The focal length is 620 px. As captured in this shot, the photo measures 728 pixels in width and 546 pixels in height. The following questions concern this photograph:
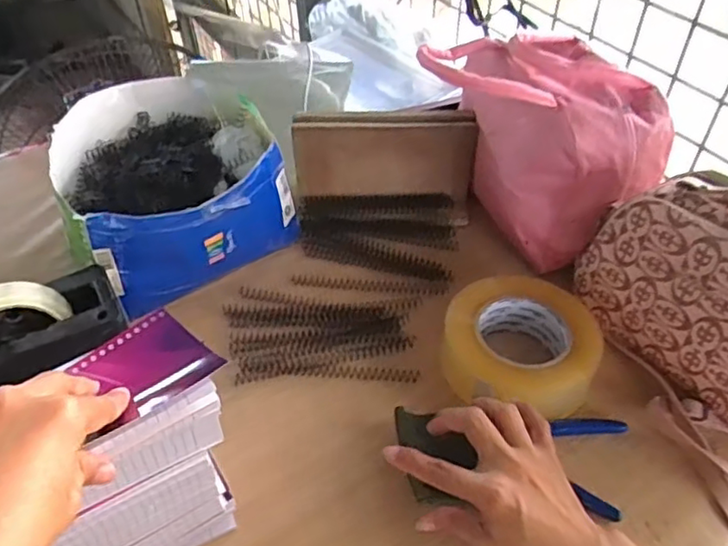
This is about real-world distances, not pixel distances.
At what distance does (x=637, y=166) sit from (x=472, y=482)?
333 millimetres

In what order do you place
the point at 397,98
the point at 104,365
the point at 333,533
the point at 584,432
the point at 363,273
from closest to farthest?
the point at 104,365, the point at 333,533, the point at 584,432, the point at 363,273, the point at 397,98

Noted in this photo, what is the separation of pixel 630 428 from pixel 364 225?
34.8 centimetres

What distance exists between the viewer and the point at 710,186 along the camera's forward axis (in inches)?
20.20

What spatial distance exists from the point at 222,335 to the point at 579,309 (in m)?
0.34

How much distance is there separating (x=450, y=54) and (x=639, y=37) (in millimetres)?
211

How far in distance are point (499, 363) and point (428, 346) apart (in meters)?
0.07

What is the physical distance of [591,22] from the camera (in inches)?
27.74

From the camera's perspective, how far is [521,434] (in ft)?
1.44

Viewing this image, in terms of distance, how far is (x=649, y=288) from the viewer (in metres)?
0.53

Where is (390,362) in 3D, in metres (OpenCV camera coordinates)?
(0.025, 0.083, 0.573)

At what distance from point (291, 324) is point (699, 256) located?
0.36 meters

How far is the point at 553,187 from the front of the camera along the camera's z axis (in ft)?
1.94

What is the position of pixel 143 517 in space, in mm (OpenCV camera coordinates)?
(-144, 160, 404)

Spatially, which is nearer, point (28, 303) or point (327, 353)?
point (28, 303)

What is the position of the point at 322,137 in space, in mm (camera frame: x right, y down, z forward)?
(-45, -148, 677)

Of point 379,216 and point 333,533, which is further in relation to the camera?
point 379,216

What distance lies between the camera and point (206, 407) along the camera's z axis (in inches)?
14.65

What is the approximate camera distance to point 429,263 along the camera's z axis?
66.4cm

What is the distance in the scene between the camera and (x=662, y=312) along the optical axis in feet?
1.75

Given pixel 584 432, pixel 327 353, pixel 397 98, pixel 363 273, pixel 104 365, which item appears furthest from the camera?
pixel 397 98

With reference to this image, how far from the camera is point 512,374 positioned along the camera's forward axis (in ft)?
1.73

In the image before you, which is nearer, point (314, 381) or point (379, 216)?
point (314, 381)
